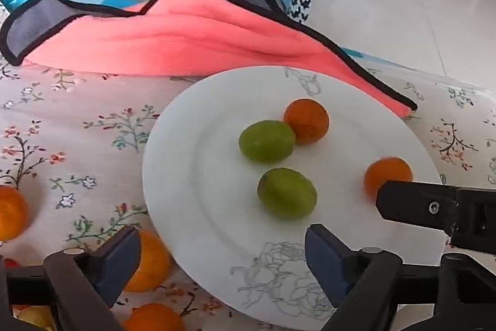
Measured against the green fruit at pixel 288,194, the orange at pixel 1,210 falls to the left in the image.
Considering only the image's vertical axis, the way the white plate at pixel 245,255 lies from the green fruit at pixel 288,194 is down.
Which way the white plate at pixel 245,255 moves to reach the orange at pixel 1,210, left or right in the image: left.
